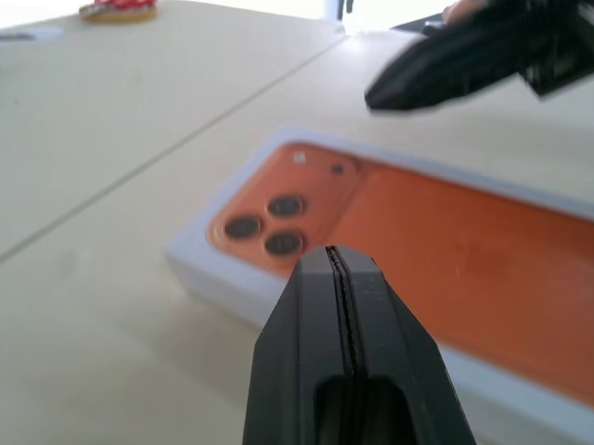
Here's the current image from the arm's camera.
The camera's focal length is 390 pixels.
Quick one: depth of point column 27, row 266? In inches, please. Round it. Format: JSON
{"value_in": 7}
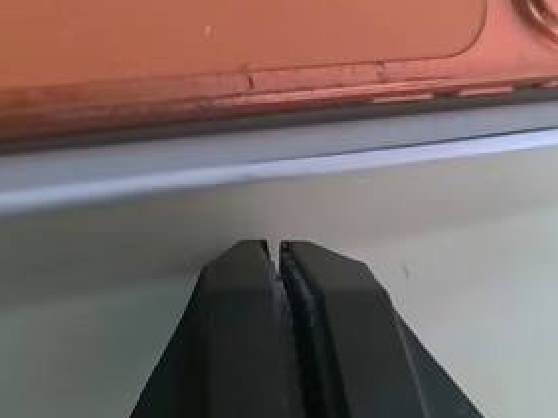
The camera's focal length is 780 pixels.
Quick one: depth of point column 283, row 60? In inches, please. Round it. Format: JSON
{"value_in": 3}
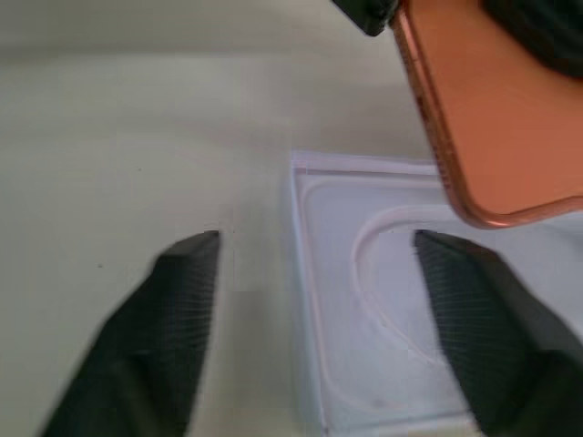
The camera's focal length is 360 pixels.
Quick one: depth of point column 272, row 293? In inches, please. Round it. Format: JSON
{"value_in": 5}
